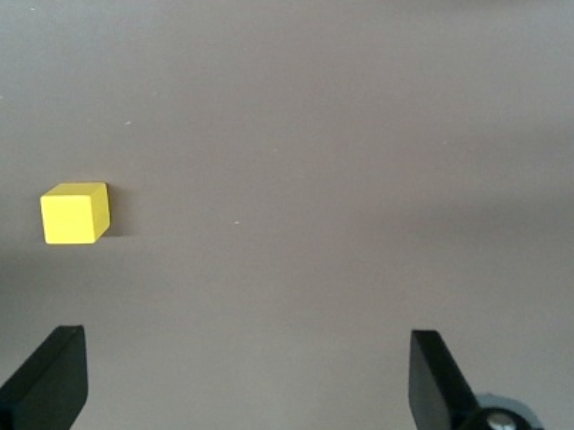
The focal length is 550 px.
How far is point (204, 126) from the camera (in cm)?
56.1
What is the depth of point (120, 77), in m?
0.552
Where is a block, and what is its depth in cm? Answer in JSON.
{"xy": [74, 214], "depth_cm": 52.9}
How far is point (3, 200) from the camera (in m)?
0.579
